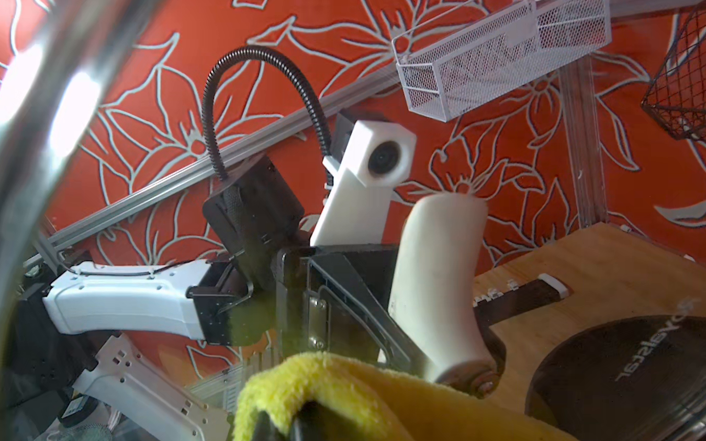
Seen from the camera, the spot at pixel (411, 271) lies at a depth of 15.6 cm.
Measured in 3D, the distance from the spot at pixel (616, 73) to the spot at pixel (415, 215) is 70.7 cm.
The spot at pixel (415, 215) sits 15.3 cm from the camera.
